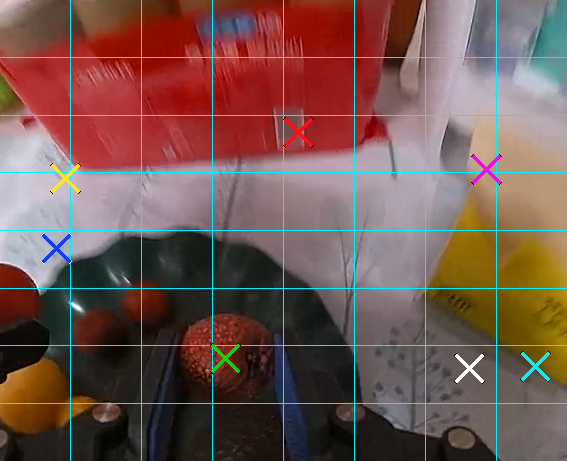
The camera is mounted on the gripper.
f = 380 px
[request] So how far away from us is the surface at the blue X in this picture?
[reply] Maybe 271 mm.
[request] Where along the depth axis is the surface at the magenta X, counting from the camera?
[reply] Roughly 191 mm.
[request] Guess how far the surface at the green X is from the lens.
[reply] About 110 mm from the camera.
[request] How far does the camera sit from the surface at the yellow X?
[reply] Its depth is about 316 mm.
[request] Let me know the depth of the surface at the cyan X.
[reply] That's 199 mm.
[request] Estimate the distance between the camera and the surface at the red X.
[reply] Depth: 286 mm.
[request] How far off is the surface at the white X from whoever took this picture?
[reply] Somewhere near 210 mm.
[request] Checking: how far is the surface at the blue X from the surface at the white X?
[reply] Roughly 323 mm.
